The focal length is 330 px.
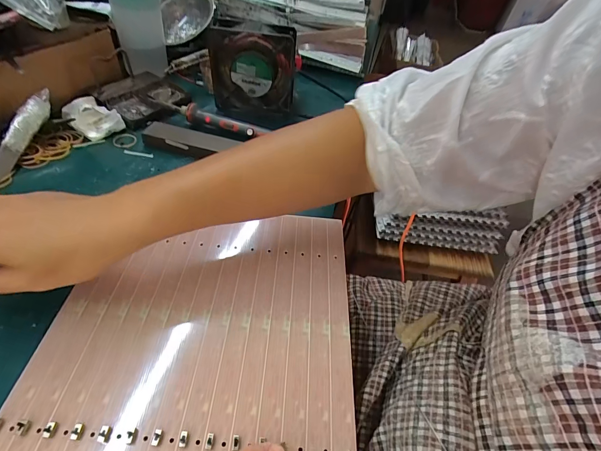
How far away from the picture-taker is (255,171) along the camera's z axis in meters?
0.264

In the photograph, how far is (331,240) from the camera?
1.177ft

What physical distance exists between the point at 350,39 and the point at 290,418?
0.642 meters

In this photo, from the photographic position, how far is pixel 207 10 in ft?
2.018

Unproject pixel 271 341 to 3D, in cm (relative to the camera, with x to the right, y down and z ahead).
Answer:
(-2.4, 9.6, 27.0)

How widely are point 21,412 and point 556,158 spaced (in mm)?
391

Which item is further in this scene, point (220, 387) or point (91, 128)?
point (91, 128)

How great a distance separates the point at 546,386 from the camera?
6.62 inches

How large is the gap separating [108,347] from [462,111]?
31.4 centimetres

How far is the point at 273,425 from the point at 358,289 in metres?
0.226

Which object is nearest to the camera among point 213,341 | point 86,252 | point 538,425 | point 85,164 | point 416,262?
point 538,425

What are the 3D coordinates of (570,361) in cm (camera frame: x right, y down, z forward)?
(13.5, 6.8, 16.4)

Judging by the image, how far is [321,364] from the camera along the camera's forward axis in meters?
0.262

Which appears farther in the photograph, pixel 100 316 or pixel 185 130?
pixel 185 130

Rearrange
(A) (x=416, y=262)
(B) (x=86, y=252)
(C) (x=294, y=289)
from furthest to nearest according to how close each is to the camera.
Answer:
1. (A) (x=416, y=262)
2. (C) (x=294, y=289)
3. (B) (x=86, y=252)

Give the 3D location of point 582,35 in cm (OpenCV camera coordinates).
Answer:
(15.7, -10.6, 18.3)

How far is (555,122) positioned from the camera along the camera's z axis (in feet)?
0.649

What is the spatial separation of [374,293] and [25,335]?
0.360m

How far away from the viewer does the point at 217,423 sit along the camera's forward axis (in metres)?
0.228

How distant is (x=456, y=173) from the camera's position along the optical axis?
0.851ft

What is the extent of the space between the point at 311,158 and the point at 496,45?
14.9 centimetres

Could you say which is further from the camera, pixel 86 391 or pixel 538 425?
pixel 86 391

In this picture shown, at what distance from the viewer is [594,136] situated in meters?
0.198
